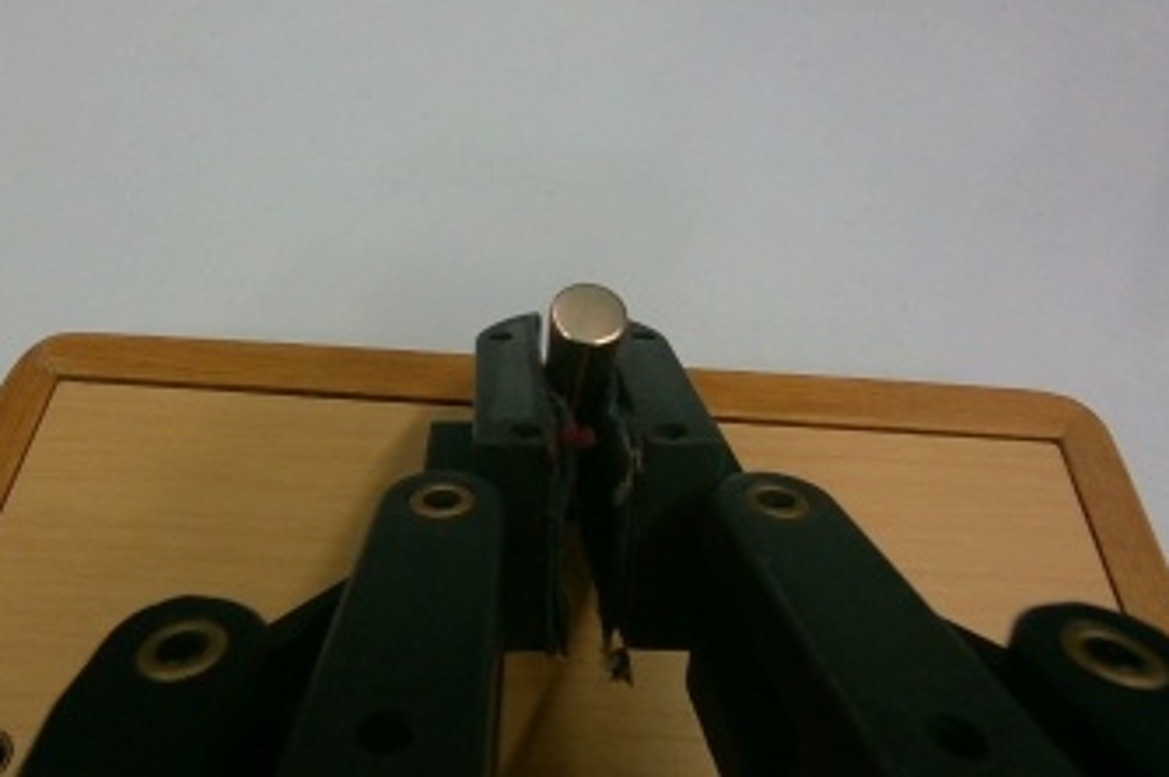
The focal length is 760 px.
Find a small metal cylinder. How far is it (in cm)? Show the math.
Pixel: (586, 337)
Edge pixels: (578, 421), (591, 285)
Span in pixels = sqrt((591 - 578)^2 + (421 - 285)^2) = 137 px
Real span: about 1.6 cm
Distance = focal length * real span / span in pixels = 760 * 1.6 / 137 = 8.9 cm
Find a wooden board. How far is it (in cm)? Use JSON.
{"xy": [211, 470], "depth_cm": 10.1}
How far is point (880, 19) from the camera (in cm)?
21.0
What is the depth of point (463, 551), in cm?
6.2
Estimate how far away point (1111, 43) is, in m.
0.20
